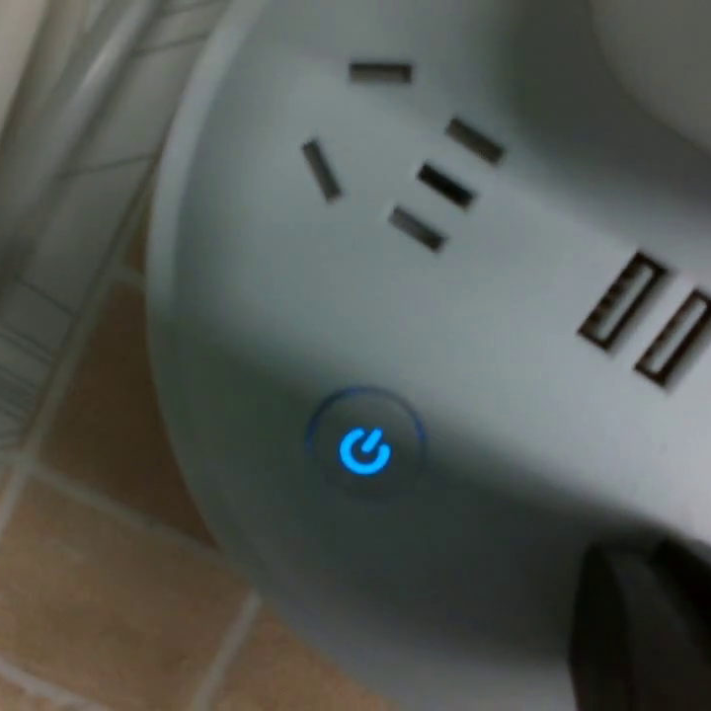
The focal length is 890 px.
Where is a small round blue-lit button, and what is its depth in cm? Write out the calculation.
Pixel: (367, 440)
Edge pixels: (341, 390), (393, 493)
Apparent span = √((393 − 341)² + (493 − 390)²) = 115 px
Real span ≈ 1.6 cm
Distance = focal length × real span ÷ apparent span = 890 × 1.6 ÷ 115 = 12.4 cm
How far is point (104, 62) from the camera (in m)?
0.130
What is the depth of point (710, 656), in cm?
8.9
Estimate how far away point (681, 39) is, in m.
0.090
